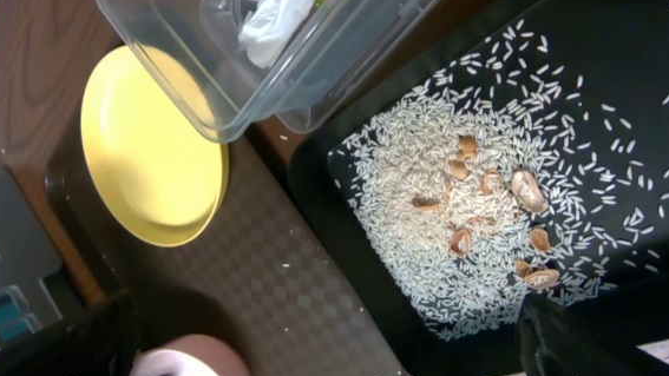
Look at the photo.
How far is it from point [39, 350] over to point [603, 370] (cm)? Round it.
Best guess: 10 cm.
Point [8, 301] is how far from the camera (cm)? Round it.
I'd say 44 cm.
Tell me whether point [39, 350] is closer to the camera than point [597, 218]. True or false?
True.
